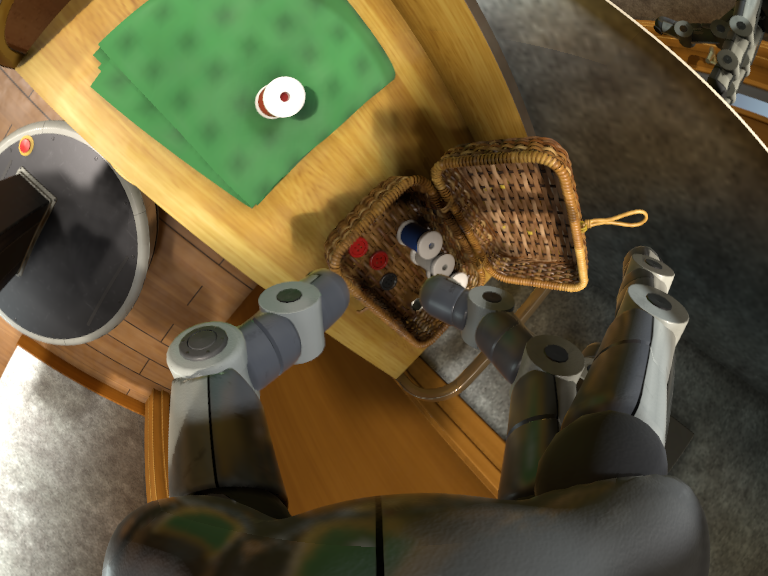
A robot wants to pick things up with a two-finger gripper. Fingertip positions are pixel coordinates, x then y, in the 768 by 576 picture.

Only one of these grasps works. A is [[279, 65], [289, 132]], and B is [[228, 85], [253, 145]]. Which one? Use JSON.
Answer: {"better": "A", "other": "slips"}

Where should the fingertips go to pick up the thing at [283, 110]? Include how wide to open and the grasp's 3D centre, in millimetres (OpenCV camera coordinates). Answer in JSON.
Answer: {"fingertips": [[265, 70], [287, 130]], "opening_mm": 50, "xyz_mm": [-78, -136, 203]}

